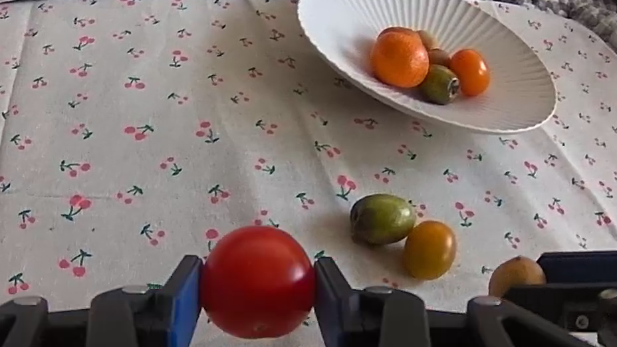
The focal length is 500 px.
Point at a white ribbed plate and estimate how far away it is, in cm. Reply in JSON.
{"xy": [344, 11], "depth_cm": 40.2}
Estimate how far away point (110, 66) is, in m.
0.347
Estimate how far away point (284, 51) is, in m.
0.386
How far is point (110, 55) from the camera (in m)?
0.357
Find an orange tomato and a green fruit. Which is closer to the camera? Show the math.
Orange tomato: at (466, 62), depth ≈ 35.5 cm
Green fruit: at (381, 219), depth ≈ 25.5 cm
Compare the depths: 25.5 < 35.5
Closer: green fruit
